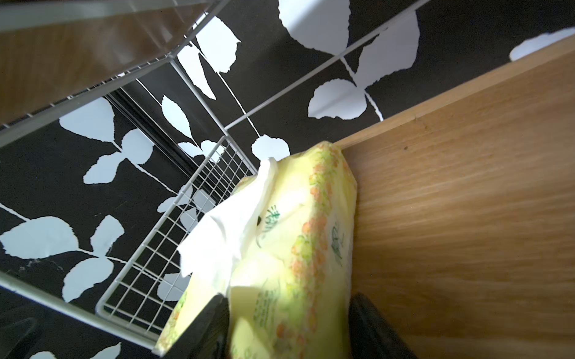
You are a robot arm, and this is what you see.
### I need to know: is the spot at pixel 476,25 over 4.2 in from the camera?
yes

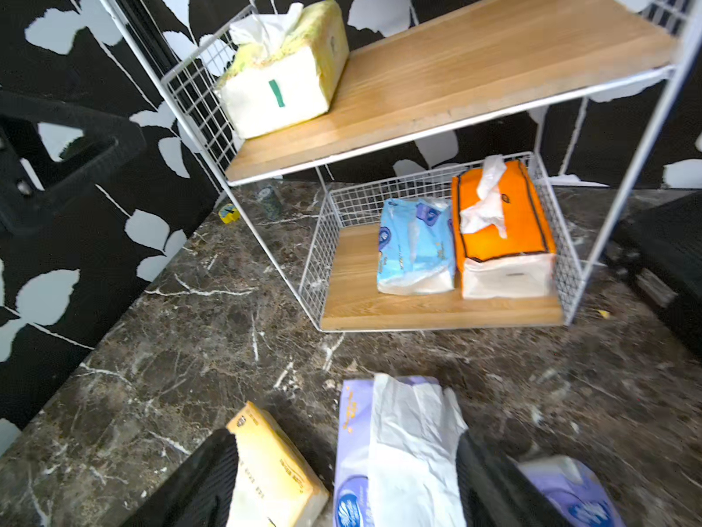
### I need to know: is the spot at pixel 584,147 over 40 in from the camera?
no

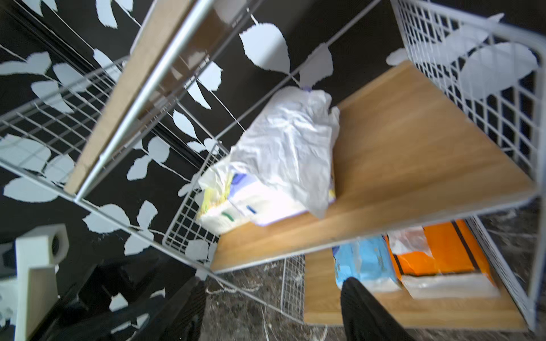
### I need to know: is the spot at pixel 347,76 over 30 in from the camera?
no

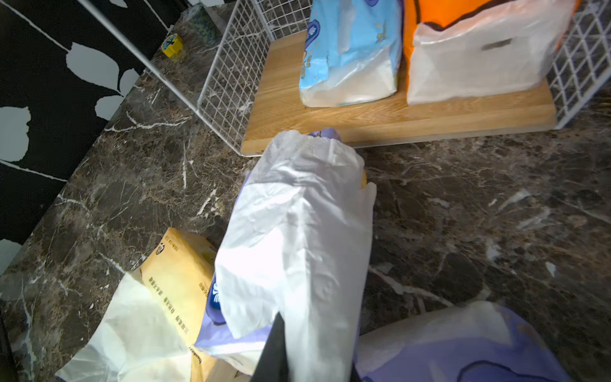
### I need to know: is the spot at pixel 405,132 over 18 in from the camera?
no

